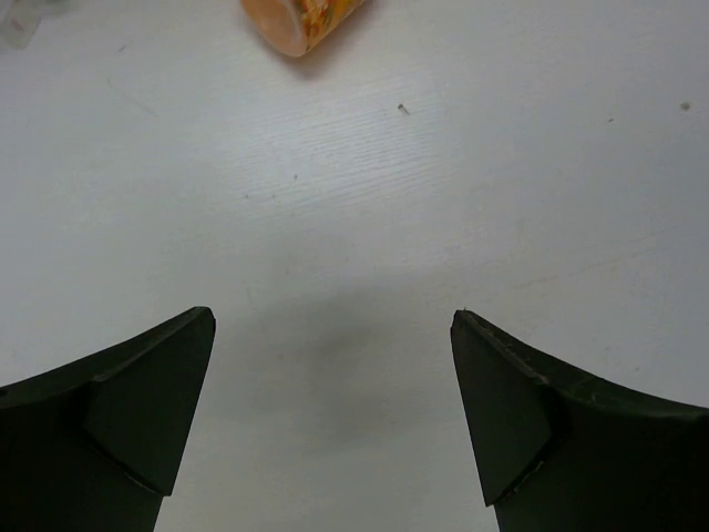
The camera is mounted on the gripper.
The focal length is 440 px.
**Question:** Give me the depth of the spot at pixel (x=163, y=40). I need it in m. A rough figure will do. Number only.
**Answer:** 0.29

**Question:** Camera distance of the spot at pixel (x=239, y=340) in m? A rough figure will do. Number only.
**Answer:** 0.31

**Question:** The spot at pixel (x=281, y=84) and the spot at pixel (x=163, y=40): distance in m? A rough figure will do. Number only.
**Answer:** 0.08

**Question:** What distance is the spot at pixel (x=483, y=504) from the camera at in m? A rough figure will do. Number only.
**Answer:** 0.34

**Question:** Estimate how far from the lens the spot at pixel (x=546, y=505) is. I need it in m. A rough figure will do. Number only.
**Answer:** 0.08

